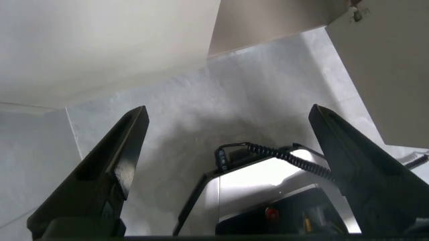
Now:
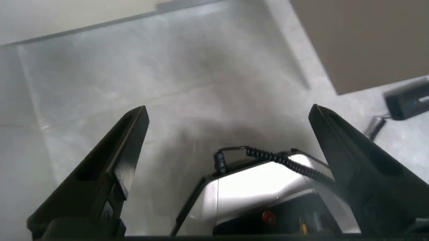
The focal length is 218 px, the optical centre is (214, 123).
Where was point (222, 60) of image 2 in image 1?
[261, 102]
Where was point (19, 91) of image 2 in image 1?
[62, 153]
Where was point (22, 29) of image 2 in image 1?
[69, 98]
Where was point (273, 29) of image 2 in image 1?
[311, 67]
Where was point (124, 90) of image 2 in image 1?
[163, 139]
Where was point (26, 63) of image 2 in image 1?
[64, 120]
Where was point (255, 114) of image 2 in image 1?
hidden
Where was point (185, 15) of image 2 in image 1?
[222, 58]
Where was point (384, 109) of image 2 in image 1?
hidden
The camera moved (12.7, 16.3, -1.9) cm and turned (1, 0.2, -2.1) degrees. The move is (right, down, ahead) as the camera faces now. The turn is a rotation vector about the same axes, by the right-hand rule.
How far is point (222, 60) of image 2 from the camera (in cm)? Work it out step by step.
Match in image 1: (261, 102)
Lens distortion: small
Corrected for the turn = (261, 102) rotated by (-1, -0.2, 2.1) degrees = (261, 108)
Disparity in y = 108 - 60 = 48 px
Pixels from centre = 108 - 123 = -15 px
Depth = (focal length * move down - pixels from centre * move ahead) / disparity = (218 * 16.3 - (-15) * (-1.9)) / 48 = (3553.4 - 28.5) / 48 = 3524.9 / 48 = 73.4 cm
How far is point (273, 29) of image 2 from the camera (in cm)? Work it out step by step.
Match in image 1: (311, 67)
Lens distortion: small
Corrected for the turn = (311, 67) rotated by (-1, -0.2, 2.1) degrees = (312, 75)
Disparity in y = 75 - 29 = 46 px
Pixels from centre = 75 - 123 = -48 px
Depth = (focal length * move down - pixels from centre * move ahead) / disparity = (218 * 16.3 - (-48) * (-1.9)) / 46 = (3553.4 - 91.2) / 46 = 3462.2 / 46 = 75.3 cm
